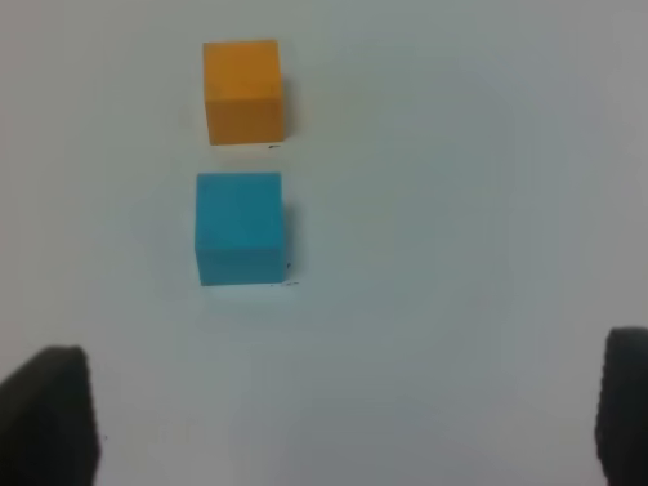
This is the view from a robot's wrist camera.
The approach-axis offset between the TCP and the orange block at (242, 90) is thirty centimetres.
Measured left/right from the fingertips, the orange block at (242, 90) sits four centimetres left.
